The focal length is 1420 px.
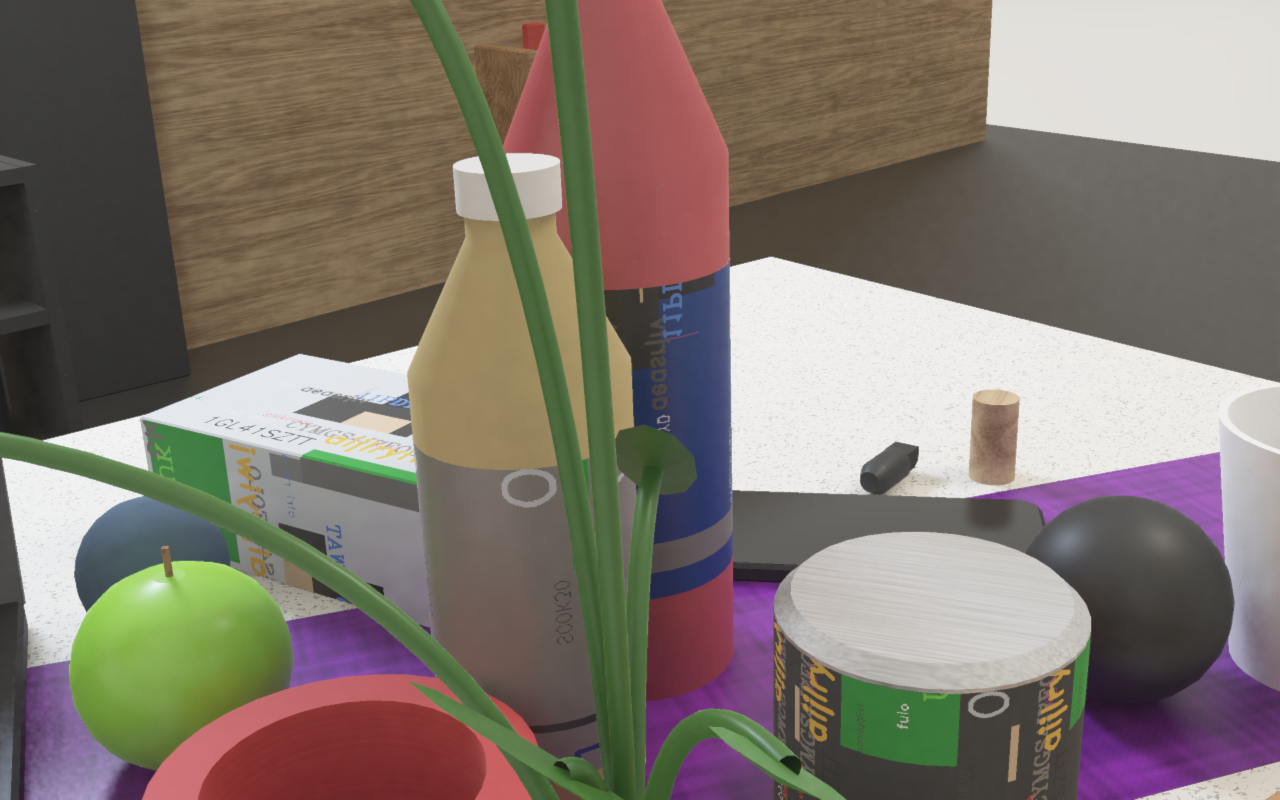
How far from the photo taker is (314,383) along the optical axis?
642mm

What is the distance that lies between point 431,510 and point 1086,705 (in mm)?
238

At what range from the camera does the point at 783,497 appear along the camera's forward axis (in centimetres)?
63.8

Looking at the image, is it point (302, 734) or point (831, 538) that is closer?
point (302, 734)

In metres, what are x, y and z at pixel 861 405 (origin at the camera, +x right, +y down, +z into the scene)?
(0.120, 0.003, 0.769)

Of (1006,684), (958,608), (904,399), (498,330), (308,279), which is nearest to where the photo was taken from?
(1006,684)

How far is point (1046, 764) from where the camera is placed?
31.9 centimetres

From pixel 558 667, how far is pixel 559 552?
0.04 m

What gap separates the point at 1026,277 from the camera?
3623 millimetres

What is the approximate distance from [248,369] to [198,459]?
2.62 meters

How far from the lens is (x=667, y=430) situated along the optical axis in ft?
1.53

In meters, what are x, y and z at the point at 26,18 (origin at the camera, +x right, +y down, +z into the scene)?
(-1.170, -0.727, 2.709)

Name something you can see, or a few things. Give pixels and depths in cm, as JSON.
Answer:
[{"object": "ball", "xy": [1141, 594], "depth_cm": 45.1}, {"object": "plug", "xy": [889, 467], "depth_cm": 65.3}]

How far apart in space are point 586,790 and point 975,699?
11.5cm

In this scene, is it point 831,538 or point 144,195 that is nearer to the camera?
point 831,538

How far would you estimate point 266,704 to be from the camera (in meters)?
0.42

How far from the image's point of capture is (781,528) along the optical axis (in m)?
0.61

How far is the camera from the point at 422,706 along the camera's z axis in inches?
16.23
